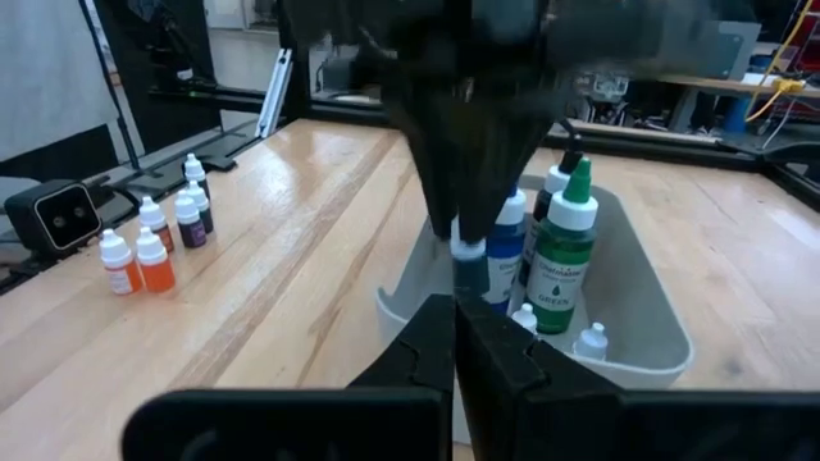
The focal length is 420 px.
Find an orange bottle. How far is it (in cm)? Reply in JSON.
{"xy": [151, 254], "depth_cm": 29.4}
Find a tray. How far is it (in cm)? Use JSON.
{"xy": [624, 301], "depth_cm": 24.8}
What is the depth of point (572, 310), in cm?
27.5
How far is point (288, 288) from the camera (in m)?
0.318
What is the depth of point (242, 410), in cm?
3.6
